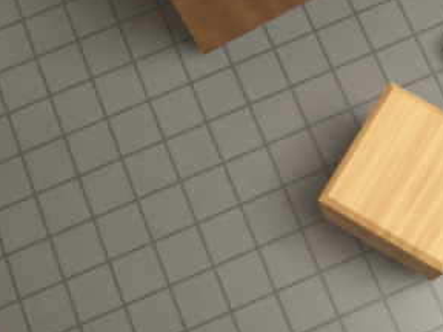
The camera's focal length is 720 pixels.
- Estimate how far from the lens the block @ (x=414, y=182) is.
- 12.5 cm
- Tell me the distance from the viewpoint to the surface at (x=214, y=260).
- 15.5 cm
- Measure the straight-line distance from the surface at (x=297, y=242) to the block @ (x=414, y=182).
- 3.6 cm
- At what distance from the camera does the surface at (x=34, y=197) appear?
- 16.6 cm
